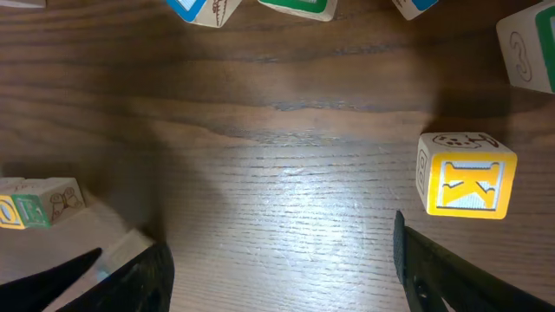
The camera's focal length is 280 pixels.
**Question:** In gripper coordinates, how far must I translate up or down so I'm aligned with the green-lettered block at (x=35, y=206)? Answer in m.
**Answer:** down by 0.049 m

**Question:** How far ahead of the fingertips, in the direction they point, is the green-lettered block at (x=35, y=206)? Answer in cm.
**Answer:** 9.8 cm

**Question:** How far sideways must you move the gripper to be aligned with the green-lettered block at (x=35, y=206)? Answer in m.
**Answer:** left by 0.177 m

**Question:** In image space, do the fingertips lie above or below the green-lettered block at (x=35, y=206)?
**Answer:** below

